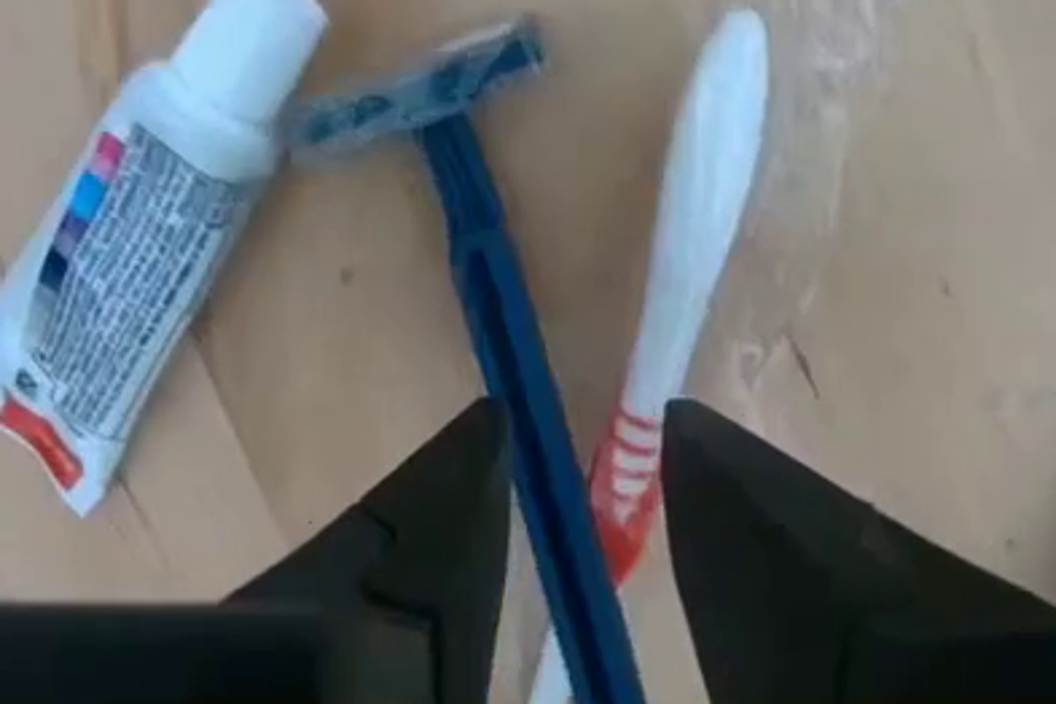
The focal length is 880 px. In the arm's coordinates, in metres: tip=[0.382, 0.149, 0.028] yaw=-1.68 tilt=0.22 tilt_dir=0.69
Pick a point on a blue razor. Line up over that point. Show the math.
Blue razor: at (485, 253)
Where the gripper would land: (616, 361)
Error right in the picture ≈ -0.020 m
Error up in the picture ≈ 0.017 m
Picture right, in the arm's axes = (cos(yaw), sin(yaw)) = (cos(-1.68), sin(-1.68)) = (-0.109, -0.994)
Picture up, in the arm's axes = (-sin(yaw), cos(yaw)) = (0.994, -0.109)
Move = error right × picture right + error up × picture up = -0.020 × (-0.109, -0.994) + 0.017 × (0.994, -0.109) = (0.019, 0.018) m
New position = tip + move = (0.382, 0.149) + (0.019, 0.018) = (0.401, 0.167) m
Distance to move = √(0.019² + 0.018²) = 0.026 m
Lined up before moving (within 0.02 m)? 0.026 ≥ 0.02, so no
